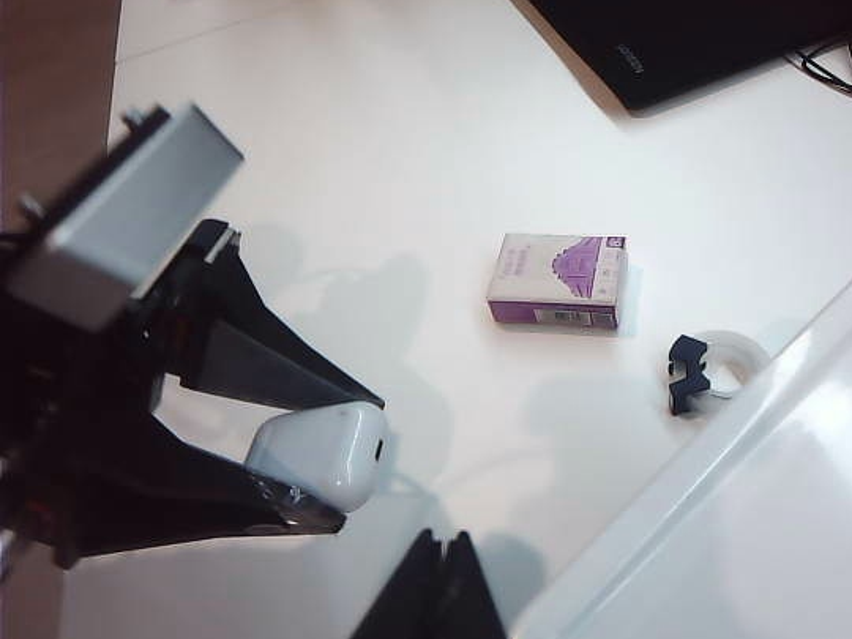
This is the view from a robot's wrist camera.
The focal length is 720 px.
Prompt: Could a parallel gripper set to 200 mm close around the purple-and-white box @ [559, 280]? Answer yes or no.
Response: Yes.

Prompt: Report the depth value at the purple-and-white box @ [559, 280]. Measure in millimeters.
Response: The purple-and-white box @ [559, 280] sits about 405 mm away.

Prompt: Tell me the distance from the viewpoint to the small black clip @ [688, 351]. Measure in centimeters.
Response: 37.2 cm from the camera.

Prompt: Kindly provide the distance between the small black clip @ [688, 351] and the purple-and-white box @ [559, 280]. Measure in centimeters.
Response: Approximately 8.2 cm.

